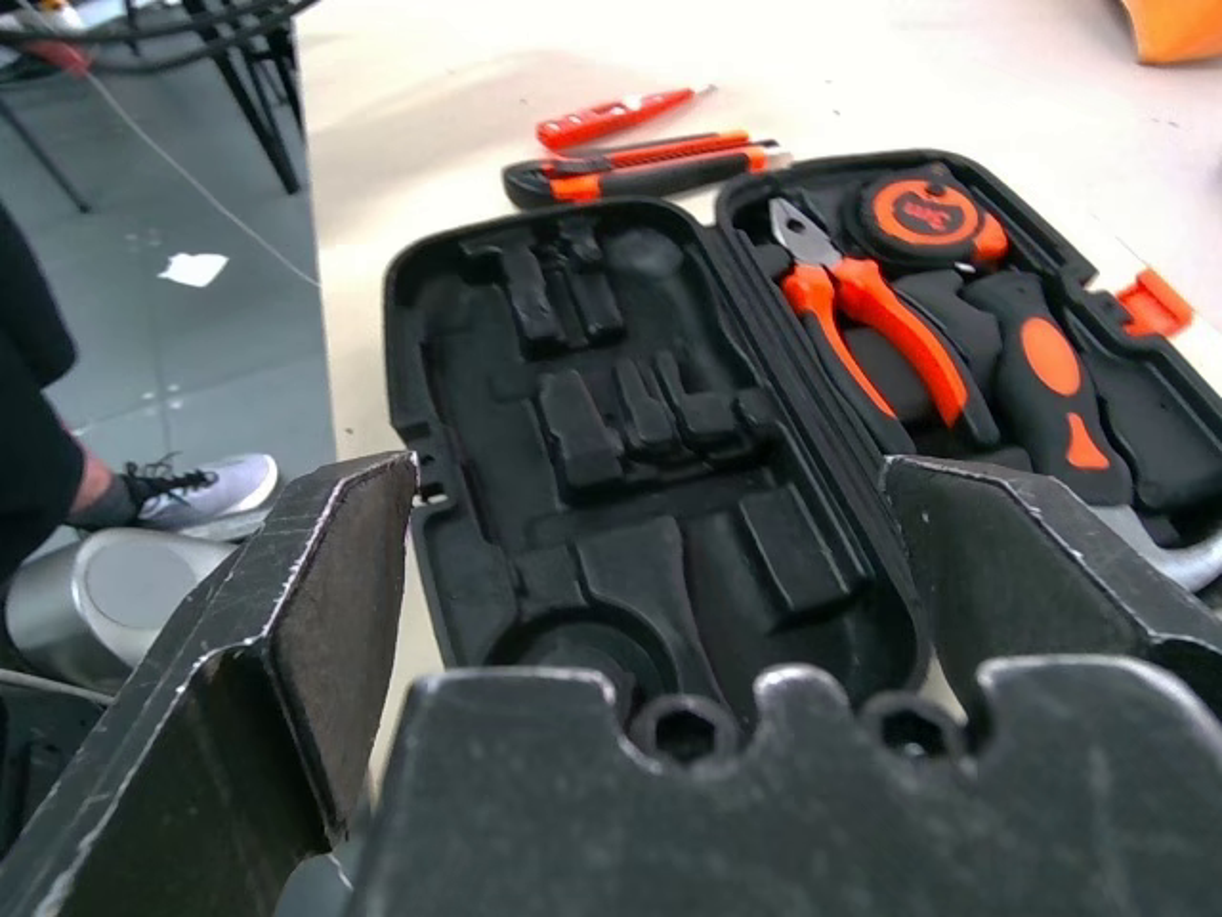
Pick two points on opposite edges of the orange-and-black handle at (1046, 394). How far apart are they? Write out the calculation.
True span ≈ 3.5 cm
Edge pixels: (1003, 413), (1089, 376)
Span in the image = √((1089 - 1003)² + (413 - 376)²) = 94 px
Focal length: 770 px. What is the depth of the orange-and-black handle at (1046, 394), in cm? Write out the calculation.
Distance from the camera = focal length · true span / span in the image = 770 · 3.5 / 94 = 28.7 cm
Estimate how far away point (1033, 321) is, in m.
0.294
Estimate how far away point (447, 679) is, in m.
0.053
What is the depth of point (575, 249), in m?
0.328
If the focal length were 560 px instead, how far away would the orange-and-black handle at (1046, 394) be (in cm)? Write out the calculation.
Distance from the camera = focal length · true span / span in the image = 560 · 3.5 / 94 = 20.9 cm
